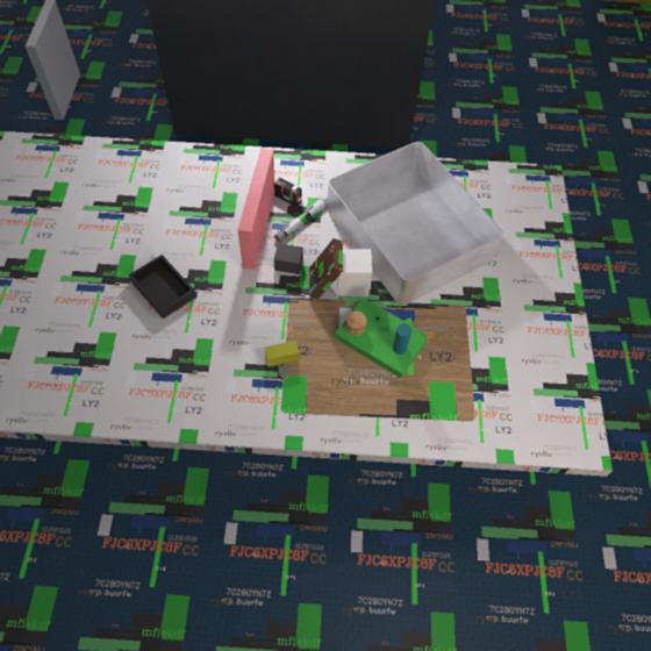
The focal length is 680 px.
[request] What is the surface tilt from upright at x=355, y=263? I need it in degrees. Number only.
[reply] 90
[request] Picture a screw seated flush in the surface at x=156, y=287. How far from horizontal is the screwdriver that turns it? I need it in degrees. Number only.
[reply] 90
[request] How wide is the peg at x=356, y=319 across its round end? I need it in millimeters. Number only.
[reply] 34
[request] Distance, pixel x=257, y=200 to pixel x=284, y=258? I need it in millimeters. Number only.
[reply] 115
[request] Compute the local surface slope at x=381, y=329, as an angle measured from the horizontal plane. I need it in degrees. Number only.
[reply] 0
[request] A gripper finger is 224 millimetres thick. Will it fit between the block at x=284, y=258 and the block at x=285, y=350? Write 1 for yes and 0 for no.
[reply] 0
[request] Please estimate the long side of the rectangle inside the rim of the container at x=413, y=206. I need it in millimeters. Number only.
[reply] 268
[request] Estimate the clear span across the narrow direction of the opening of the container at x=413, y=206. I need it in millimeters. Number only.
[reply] 215
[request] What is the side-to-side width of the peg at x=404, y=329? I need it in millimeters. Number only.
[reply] 25
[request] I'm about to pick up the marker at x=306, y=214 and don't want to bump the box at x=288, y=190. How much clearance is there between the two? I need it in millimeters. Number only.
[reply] 24
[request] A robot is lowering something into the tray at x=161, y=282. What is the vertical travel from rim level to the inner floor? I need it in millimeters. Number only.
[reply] 17
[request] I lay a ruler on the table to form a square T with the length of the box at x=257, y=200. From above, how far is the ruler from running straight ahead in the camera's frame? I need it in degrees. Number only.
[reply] 81
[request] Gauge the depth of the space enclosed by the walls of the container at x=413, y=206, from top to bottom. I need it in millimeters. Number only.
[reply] 74
